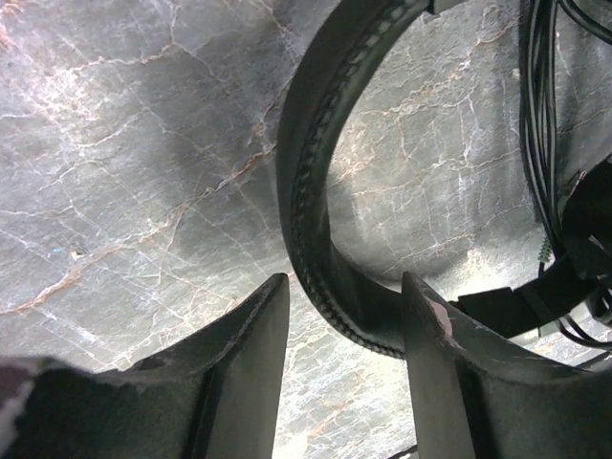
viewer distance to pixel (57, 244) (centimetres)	14.0
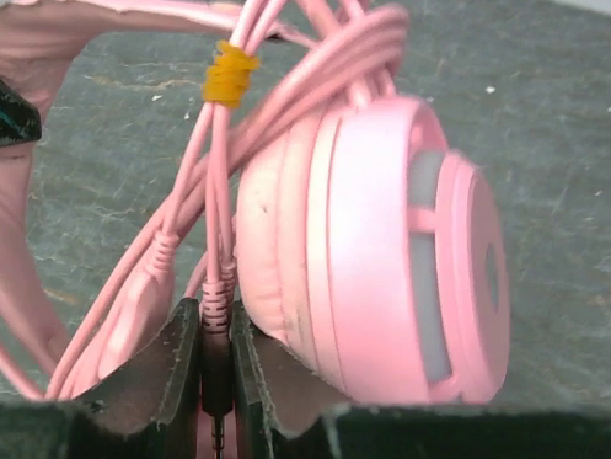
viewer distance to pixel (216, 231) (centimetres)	11.8
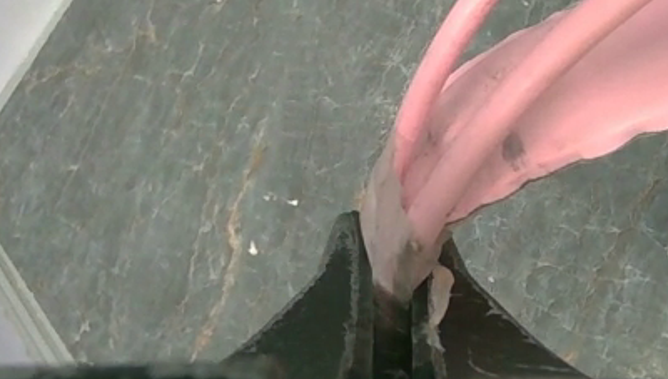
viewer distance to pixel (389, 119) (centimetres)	49.3
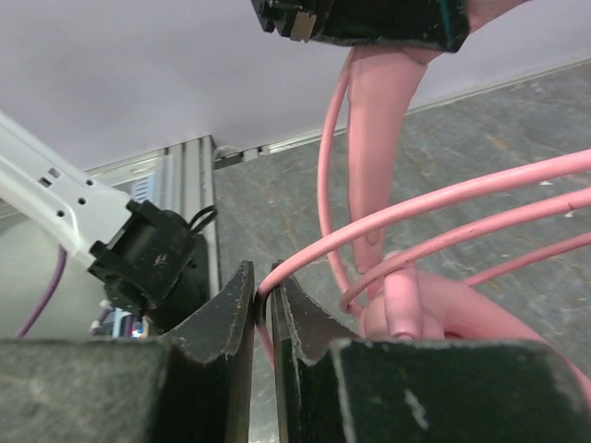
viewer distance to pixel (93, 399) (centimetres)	2.9
